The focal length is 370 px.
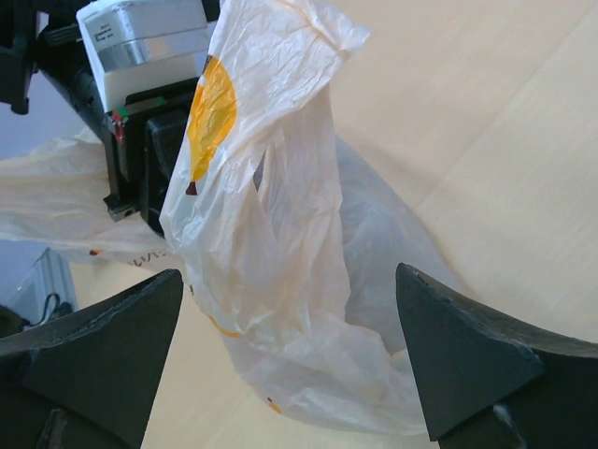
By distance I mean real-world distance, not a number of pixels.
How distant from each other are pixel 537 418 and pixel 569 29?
403 millimetres

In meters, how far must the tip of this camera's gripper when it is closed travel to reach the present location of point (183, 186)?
0.057

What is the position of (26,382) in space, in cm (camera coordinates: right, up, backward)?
(-4.9, -2.8, -6.5)

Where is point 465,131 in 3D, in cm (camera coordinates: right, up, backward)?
(15.8, 9.2, -35.2)

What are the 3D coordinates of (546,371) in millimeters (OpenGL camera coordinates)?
(39, -23, -58)

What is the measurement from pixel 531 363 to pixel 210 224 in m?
0.118

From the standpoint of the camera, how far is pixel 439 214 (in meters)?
0.332

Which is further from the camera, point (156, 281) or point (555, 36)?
point (555, 36)

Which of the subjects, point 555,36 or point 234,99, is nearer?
point 234,99

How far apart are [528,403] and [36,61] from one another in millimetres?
303

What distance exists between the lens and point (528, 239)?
285 mm

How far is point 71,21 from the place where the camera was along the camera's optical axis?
0.227m

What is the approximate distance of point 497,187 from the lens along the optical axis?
1.029 feet

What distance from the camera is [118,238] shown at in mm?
279

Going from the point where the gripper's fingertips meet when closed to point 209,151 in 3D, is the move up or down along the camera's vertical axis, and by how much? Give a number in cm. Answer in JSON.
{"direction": "up", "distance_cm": 4.9}

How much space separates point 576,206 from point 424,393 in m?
0.241

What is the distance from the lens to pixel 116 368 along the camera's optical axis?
0.316ft

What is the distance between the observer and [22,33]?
21.5 centimetres

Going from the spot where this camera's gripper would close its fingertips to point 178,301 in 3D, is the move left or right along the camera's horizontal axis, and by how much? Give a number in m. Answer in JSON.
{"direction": "left", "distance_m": 0.042}

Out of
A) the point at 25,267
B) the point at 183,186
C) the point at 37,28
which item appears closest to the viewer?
the point at 183,186

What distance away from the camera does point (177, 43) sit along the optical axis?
17.4 cm

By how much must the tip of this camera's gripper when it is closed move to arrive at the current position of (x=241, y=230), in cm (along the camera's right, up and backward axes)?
(-1.9, 1.8, -0.2)

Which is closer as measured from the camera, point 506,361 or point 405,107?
point 506,361

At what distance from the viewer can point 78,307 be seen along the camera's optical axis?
0.601 meters

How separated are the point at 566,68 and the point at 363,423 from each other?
341 mm

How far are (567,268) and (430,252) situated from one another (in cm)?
9.8

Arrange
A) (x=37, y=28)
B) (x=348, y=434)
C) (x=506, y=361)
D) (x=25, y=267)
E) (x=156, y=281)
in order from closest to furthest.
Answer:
(x=506, y=361) → (x=156, y=281) → (x=37, y=28) → (x=348, y=434) → (x=25, y=267)
